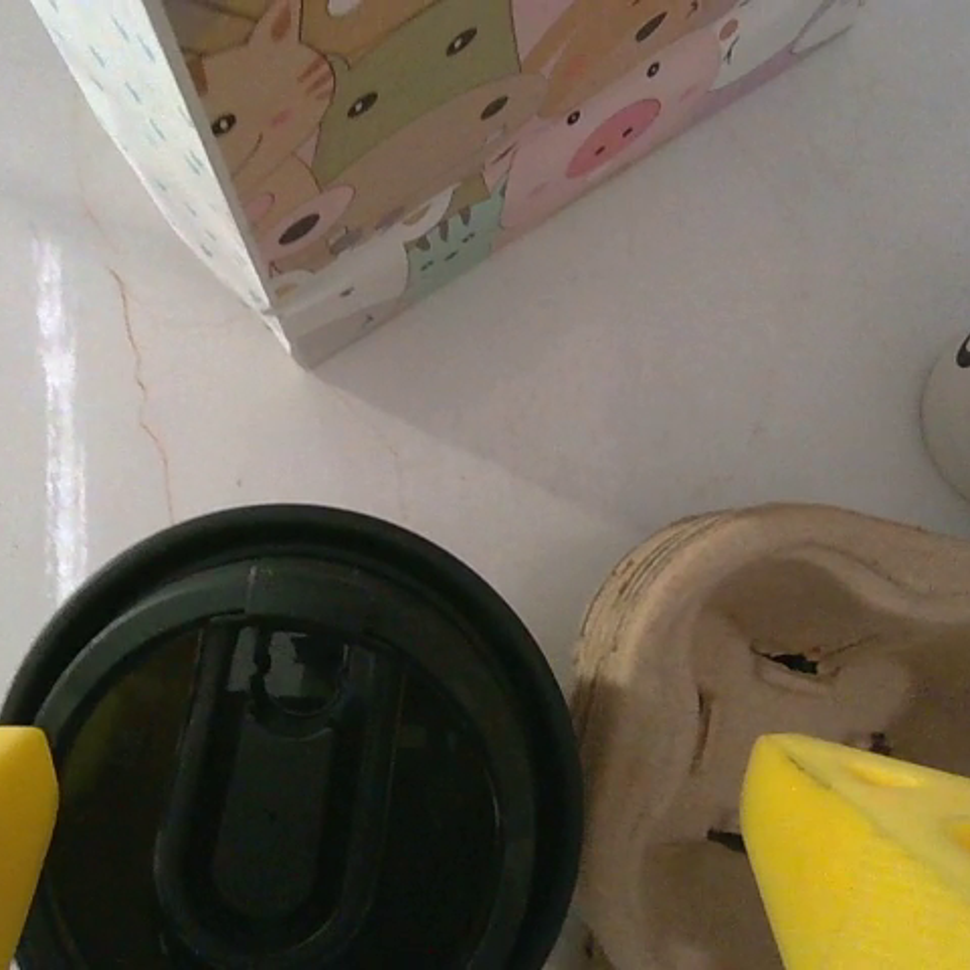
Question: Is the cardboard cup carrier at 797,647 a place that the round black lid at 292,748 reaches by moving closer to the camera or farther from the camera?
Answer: farther

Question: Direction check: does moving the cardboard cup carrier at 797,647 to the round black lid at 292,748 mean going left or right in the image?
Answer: left

